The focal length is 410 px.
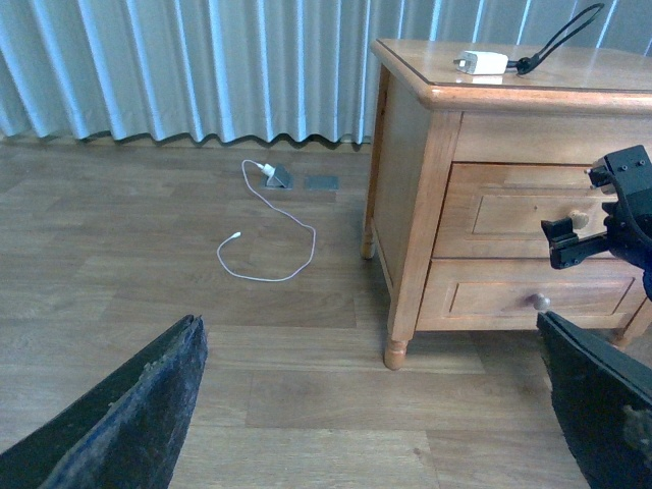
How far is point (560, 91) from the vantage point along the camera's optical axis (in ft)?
1.525

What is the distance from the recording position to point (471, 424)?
0.666 meters

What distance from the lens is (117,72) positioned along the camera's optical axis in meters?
1.570

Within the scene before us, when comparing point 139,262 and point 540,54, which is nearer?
point 540,54

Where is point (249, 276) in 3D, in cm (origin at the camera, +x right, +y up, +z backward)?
(-18.7, -6.5, -99.6)

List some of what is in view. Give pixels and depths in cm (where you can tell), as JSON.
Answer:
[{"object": "small white charger", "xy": [483, 62], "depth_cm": 49.7}, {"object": "floor socket", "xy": [277, 179], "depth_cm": 144.7}, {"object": "small honey-coloured wooden cabinet", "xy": [402, 183], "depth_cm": 62.7}, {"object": "thin white cable", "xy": [314, 235]}]

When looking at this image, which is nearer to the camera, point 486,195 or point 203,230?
point 486,195

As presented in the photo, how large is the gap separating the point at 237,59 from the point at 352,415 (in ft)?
4.610

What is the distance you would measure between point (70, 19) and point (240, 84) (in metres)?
0.626

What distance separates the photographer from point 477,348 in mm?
804

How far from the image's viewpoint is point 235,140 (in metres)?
1.784

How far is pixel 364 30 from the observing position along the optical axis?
5.054 ft

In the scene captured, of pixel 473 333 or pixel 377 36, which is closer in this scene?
pixel 473 333

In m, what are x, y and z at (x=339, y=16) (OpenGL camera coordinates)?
(0.053, 0.873, -1.511)

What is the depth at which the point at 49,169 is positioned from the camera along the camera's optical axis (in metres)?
1.523

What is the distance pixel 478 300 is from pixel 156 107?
1.523m

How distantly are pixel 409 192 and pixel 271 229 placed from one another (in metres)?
0.661

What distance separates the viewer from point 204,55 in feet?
5.071
